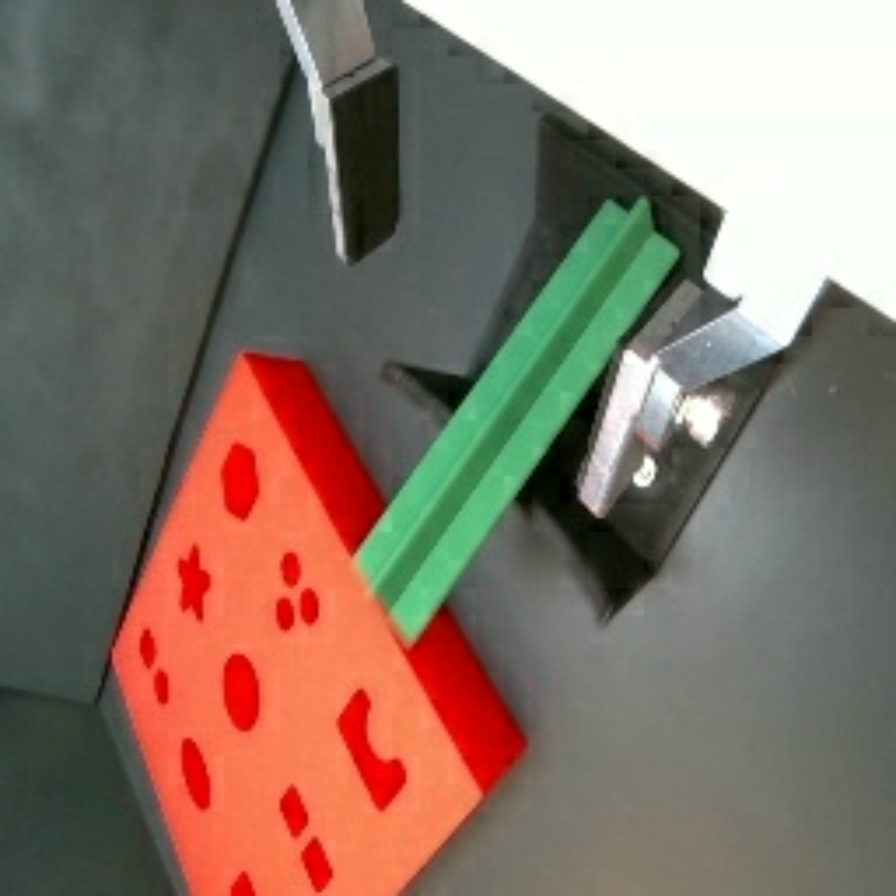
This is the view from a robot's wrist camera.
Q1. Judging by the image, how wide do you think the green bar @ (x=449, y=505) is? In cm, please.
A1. Approximately 3.3 centimeters.

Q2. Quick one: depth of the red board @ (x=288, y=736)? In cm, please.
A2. Approximately 30.7 centimeters.

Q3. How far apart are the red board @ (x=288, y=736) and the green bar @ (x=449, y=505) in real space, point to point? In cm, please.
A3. Approximately 17.5 centimeters.

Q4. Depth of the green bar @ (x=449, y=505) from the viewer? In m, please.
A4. Approximately 0.200 meters.

